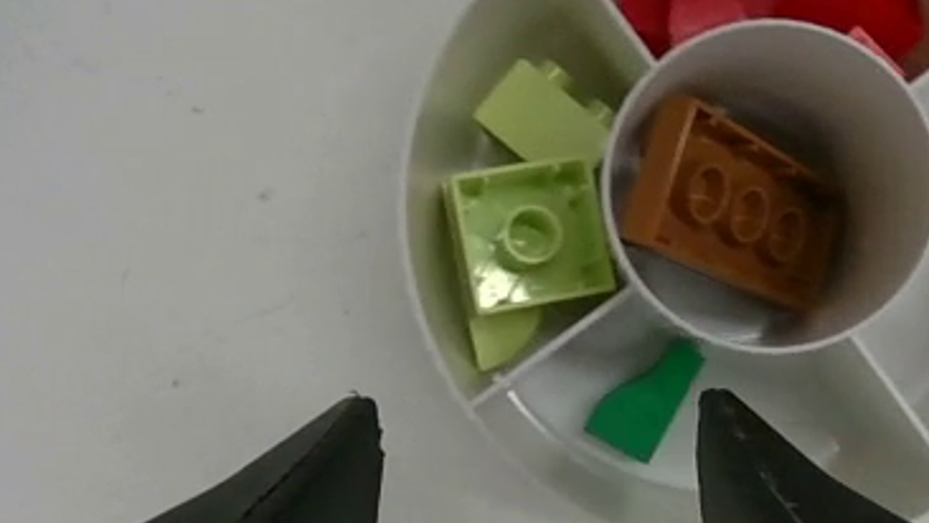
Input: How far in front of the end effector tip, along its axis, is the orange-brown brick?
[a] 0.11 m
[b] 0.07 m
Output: [b] 0.07 m
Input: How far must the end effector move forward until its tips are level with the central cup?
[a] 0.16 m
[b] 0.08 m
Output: [b] 0.08 m
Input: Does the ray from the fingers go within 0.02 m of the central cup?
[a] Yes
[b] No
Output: [b] No
